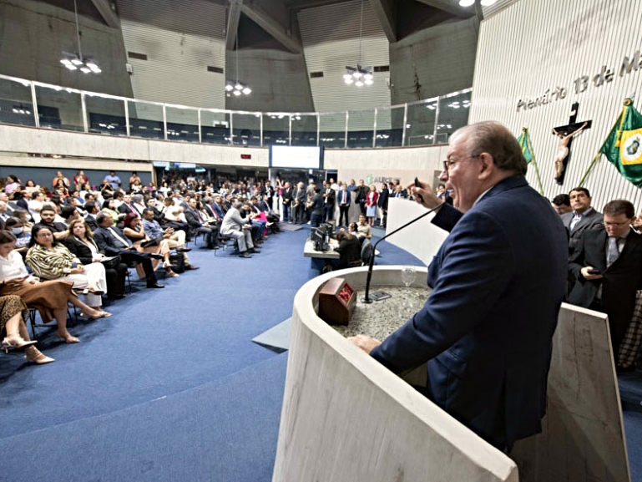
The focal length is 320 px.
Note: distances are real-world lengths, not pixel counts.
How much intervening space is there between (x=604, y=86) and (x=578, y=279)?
12.5 ft

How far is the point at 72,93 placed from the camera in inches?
481

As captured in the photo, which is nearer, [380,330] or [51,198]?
[380,330]

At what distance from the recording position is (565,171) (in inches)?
211

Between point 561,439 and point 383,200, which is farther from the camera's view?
point 383,200

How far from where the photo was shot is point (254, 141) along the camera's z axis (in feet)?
49.8

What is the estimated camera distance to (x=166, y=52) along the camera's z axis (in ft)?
49.3

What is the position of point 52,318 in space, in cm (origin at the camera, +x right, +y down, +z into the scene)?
(-279, 81, 354)

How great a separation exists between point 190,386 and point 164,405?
0.47 metres

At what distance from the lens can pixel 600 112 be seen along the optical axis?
15.3 feet

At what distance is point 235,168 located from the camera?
15740mm

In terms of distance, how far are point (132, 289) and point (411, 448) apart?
5335 millimetres

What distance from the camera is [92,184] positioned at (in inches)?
503

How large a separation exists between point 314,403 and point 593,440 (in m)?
1.16

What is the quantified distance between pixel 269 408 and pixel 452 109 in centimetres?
1019

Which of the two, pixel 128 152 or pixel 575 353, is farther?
pixel 128 152

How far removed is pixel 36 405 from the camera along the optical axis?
250 cm

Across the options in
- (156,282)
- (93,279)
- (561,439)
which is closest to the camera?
(561,439)

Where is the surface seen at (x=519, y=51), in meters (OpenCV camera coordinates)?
(4.19, -3.98, 6.57)

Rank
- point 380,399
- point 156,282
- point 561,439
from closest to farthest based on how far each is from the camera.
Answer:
point 380,399, point 561,439, point 156,282

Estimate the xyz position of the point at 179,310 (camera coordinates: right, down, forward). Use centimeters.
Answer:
(-182, 89, 429)

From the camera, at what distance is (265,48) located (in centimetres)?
1609

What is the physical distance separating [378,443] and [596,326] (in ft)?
3.55
